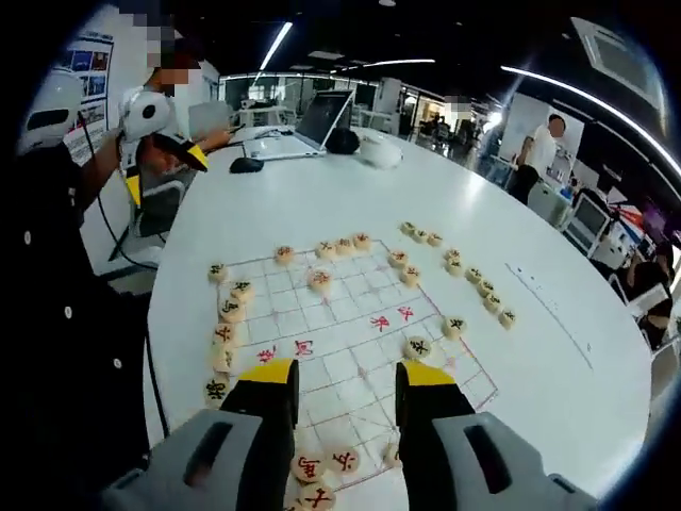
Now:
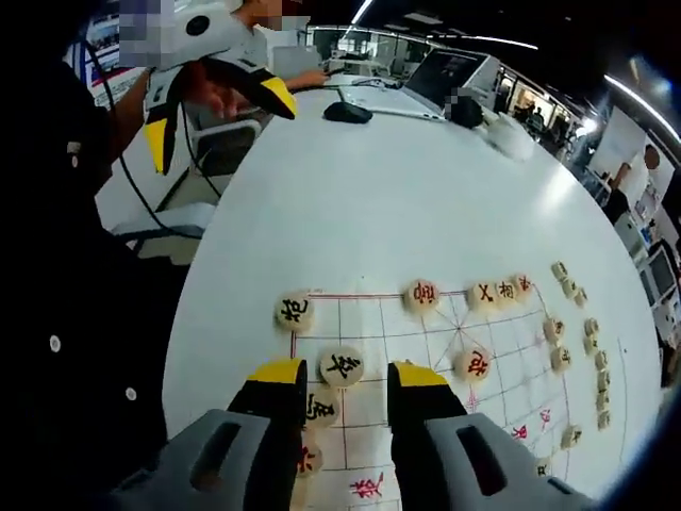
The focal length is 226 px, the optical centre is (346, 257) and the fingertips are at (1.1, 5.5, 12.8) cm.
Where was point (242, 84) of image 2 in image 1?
[176, 151]
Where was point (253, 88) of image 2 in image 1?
[183, 154]
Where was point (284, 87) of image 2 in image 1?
[201, 152]
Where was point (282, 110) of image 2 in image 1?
[202, 167]
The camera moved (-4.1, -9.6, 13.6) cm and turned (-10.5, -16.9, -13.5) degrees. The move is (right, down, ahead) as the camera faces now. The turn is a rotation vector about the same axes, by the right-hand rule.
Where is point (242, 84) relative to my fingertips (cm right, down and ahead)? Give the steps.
Same point in image 1: (176, 151)
Lens distortion: too large to triangulate
Depth ≈ 14.7 cm
Right of the camera ≈ -9.8 cm
Down from the camera ≈ -16.3 cm
From the fingertips = (right, down, depth) − fingertips = (-9.8, -16.3, 14.7) − (1.1, 5.5, 12.8) = (-10.9, -21.8, 1.9) cm
Between the fingers? no
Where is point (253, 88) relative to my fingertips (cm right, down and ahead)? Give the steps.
Same point in image 1: (183, 154)
Lens distortion: too large to triangulate
Depth ≈ 14.4 cm
Right of the camera ≈ -8.2 cm
Down from the camera ≈ -14.9 cm
From the fingertips = (right, down, depth) − fingertips = (-8.2, -14.9, 14.4) − (1.1, 5.5, 12.8) = (-9.3, -20.4, 1.6) cm
Between the fingers? no
